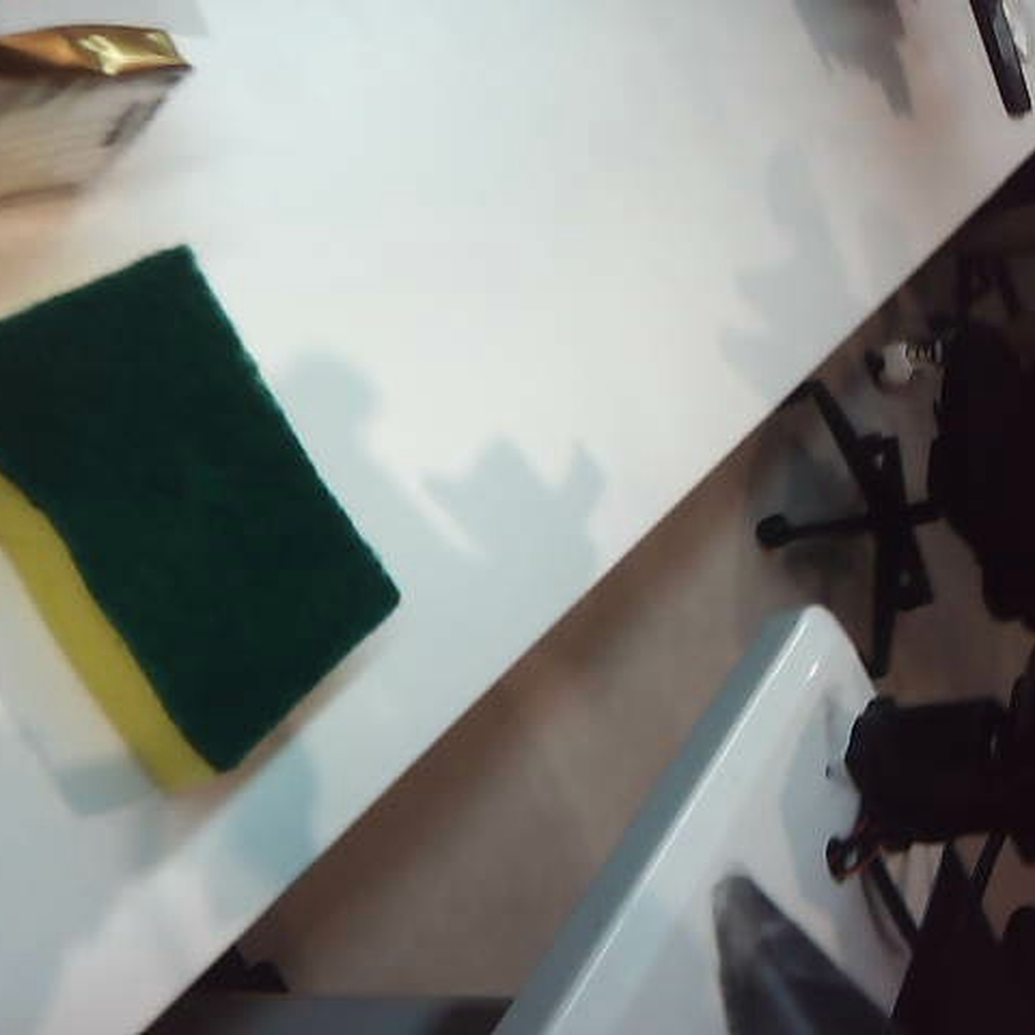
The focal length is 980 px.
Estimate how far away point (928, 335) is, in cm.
281.9
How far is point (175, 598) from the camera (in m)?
0.208
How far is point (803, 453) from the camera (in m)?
2.160
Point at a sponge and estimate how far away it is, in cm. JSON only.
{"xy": [106, 425], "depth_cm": 20.6}
